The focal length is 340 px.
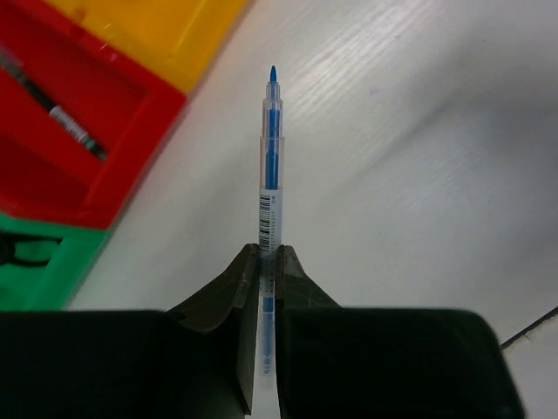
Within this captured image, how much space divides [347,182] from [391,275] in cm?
9.3

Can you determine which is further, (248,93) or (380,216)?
(380,216)

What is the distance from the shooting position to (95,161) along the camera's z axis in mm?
275

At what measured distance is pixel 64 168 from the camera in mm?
276

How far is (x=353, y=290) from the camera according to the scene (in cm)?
30.3

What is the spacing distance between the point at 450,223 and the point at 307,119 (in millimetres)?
151

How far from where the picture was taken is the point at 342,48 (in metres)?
0.26

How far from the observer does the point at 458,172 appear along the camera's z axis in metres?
0.28

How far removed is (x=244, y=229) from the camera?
0.954ft

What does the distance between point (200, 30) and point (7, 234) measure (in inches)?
8.79

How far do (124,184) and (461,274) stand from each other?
291 mm

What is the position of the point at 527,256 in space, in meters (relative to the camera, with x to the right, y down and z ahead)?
(0.217, 0.037, 0.297)

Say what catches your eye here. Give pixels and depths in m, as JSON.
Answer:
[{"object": "red bin", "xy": [131, 147], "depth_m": 0.237}]

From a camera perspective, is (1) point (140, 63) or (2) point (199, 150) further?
(2) point (199, 150)

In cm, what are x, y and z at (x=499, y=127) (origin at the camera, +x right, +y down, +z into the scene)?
(17.6, -6.9, 27.3)

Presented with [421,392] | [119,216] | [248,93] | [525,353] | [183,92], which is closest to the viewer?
[421,392]

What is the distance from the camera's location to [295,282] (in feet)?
0.32

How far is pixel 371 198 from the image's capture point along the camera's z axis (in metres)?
0.28
